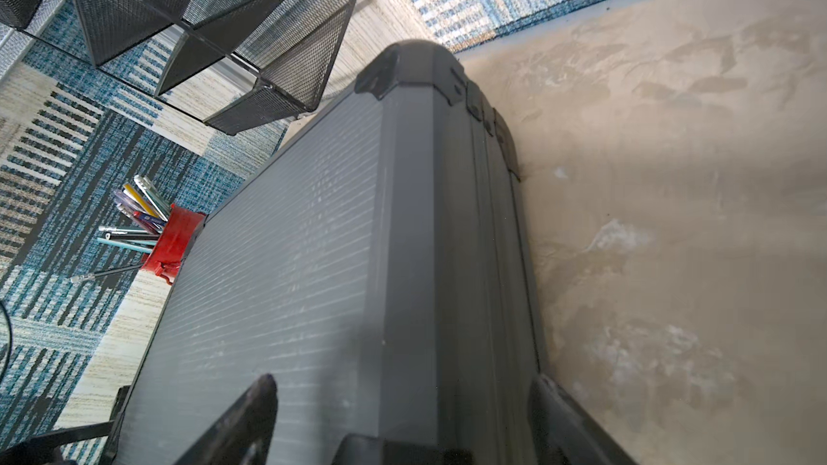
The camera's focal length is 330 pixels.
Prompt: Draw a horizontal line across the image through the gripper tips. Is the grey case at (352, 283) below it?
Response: no

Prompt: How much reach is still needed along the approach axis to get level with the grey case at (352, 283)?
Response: around 2.9 cm

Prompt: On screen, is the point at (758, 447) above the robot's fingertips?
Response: no

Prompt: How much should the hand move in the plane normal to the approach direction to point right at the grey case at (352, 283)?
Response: left 1.9 cm / up 1.5 cm

